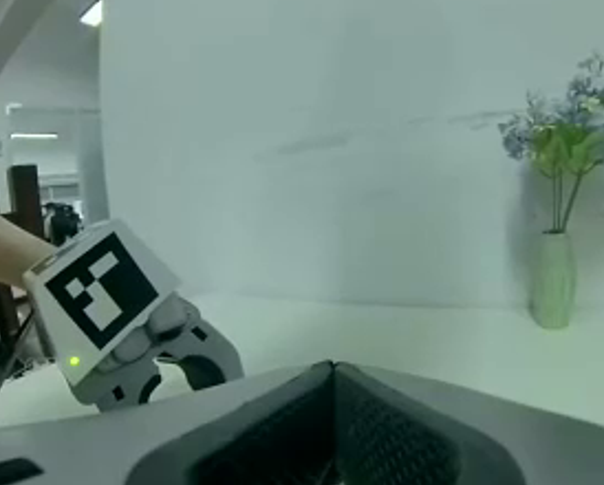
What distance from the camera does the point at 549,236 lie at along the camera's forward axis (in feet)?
1.064

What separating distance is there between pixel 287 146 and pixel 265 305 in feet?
0.950

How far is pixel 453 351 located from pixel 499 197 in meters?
0.211

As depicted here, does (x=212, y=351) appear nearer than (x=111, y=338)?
No

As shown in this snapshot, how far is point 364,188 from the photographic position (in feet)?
1.631

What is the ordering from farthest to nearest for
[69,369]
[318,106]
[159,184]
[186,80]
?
1. [159,184]
2. [186,80]
3. [318,106]
4. [69,369]

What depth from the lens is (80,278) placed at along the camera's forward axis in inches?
7.12

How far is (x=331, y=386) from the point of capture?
10.5 cm

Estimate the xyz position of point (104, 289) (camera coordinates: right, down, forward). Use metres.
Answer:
(-0.119, 0.030, 0.190)

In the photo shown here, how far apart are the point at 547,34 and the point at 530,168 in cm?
18.5

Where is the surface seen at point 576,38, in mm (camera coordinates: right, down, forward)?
(351, -258, 296)

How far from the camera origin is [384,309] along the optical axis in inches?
20.04

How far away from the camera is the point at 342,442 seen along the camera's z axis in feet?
0.332

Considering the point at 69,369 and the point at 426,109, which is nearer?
the point at 69,369

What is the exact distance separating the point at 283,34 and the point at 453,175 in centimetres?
37.7

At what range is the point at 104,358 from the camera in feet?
0.662

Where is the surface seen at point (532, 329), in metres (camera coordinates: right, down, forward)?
(0.288, 0.118, 0.362)

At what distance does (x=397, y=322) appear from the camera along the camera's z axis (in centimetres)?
46.2

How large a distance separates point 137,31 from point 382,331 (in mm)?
903

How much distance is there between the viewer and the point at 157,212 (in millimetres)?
793

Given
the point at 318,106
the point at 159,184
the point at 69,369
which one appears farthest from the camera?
the point at 159,184

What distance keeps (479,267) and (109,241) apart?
0.437 metres

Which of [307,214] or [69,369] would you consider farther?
[307,214]
